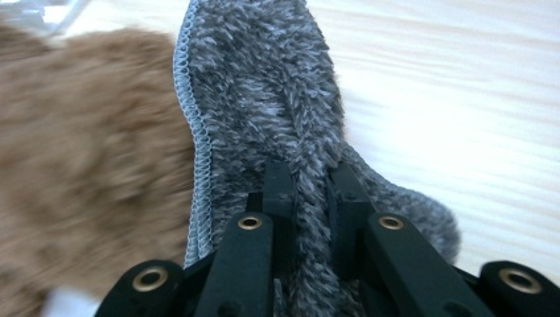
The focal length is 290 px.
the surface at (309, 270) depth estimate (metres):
0.080
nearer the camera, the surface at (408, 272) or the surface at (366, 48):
surface at (408, 272)
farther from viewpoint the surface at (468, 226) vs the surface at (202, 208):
surface at (468, 226)
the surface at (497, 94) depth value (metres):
0.219
